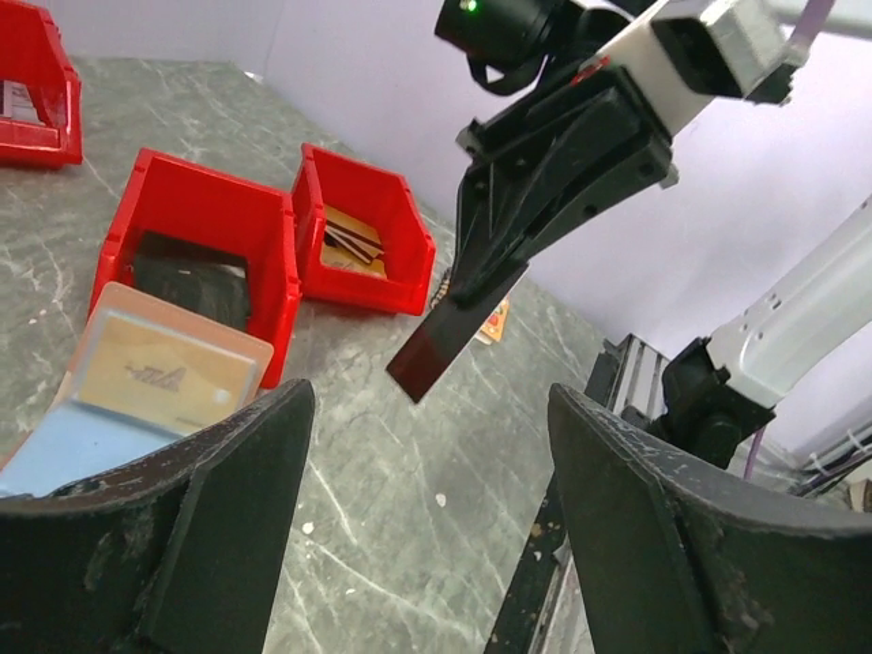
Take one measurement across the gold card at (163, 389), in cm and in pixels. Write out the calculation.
True span ≈ 5.6 cm
Endpoints: (152, 423), (181, 335)
Span in pixels = sqrt((181 - 152)^2 + (423 - 335)^2) = 93 px
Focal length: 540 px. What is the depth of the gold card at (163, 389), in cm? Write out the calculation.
Distance = focal length * true span / span in pixels = 540 * 5.6 / 93 = 32.5 cm
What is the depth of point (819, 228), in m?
0.625
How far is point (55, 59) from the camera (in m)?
0.461
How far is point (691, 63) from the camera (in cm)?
23.0
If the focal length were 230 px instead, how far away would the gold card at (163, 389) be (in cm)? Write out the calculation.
Distance = focal length * true span / span in pixels = 230 * 5.6 / 93 = 13.8 cm
